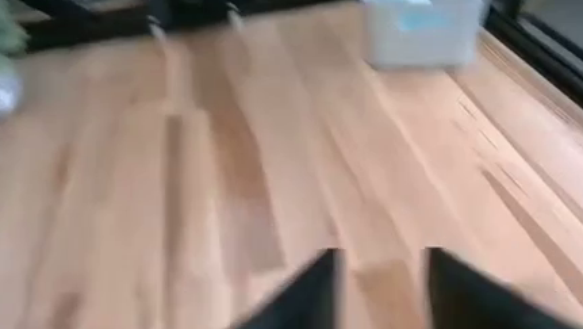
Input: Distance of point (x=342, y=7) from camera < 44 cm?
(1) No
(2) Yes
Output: (1) No
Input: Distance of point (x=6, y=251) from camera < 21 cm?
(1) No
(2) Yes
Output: (1) No
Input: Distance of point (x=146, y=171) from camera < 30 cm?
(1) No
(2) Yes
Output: (1) No
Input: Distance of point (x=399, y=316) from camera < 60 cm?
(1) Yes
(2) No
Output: (1) Yes
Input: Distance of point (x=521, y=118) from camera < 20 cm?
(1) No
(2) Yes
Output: (1) No
